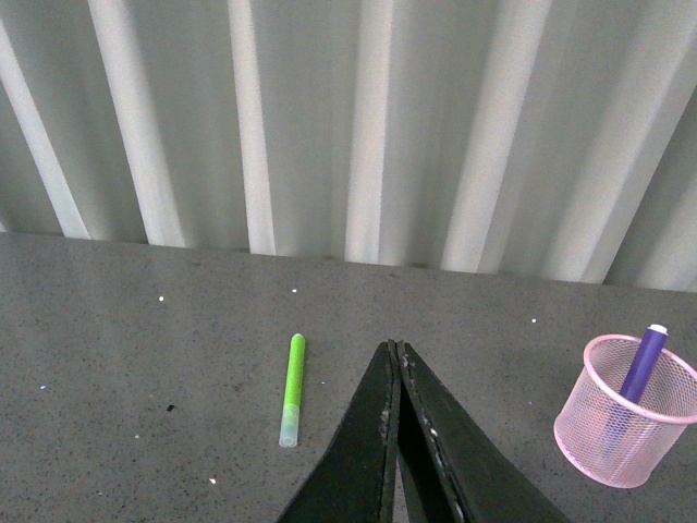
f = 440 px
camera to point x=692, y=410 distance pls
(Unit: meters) approx. 0.34 m
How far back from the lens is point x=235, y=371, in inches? approx. 18 in
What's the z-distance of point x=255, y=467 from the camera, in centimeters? approx. 36 cm
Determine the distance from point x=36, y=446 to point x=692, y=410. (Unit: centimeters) approx. 54 cm
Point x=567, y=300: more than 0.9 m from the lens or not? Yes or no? no
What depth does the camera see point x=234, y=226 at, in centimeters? approx. 68 cm
